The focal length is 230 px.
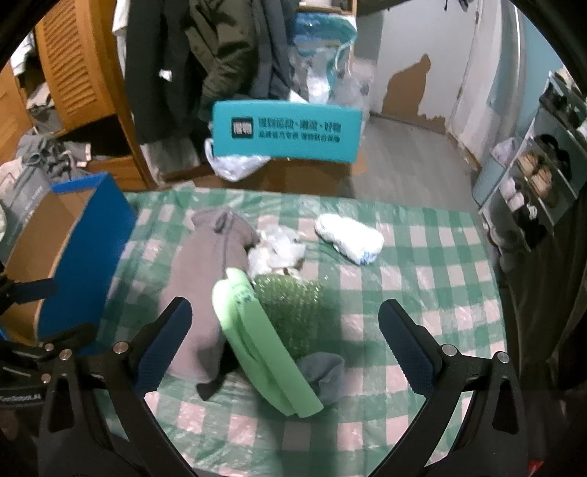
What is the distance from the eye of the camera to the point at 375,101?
1286mm

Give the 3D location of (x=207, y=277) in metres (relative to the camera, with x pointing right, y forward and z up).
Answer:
(-0.085, 0.239, -0.045)

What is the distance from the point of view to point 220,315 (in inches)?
8.06

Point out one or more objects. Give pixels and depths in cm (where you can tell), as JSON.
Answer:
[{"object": "shoe rack", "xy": [543, 165]}, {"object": "wooden louvred wardrobe", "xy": [73, 66]}, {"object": "small grey sock", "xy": [325, 374], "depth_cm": 18.8}, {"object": "green checked tablecloth", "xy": [422, 294], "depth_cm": 27.1}, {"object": "teal printed box", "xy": [286, 134], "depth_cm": 47.3}, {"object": "open blue cardboard box", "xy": [73, 235]}]

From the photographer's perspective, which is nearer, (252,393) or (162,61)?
(252,393)

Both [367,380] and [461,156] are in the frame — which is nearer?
[367,380]

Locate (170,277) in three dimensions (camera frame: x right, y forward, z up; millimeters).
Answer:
(-135, 242, -48)

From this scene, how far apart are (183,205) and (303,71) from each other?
401mm

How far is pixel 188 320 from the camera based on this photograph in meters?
0.099

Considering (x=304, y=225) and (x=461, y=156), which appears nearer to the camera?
(x=304, y=225)

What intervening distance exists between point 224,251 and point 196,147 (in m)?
0.725

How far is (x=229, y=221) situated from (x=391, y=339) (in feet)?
0.737

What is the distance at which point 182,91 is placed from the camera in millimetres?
452

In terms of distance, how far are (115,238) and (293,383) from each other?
0.321 m

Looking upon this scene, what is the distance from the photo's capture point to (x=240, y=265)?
0.852ft

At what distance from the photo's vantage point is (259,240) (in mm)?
308

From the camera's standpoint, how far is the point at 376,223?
327 mm

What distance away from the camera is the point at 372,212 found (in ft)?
1.088
